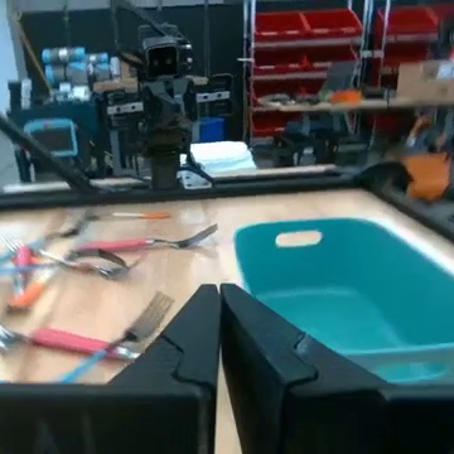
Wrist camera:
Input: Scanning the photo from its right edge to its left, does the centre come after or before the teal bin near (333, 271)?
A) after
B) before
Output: A)
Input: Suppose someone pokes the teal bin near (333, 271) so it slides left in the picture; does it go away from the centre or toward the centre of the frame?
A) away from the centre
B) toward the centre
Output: B)
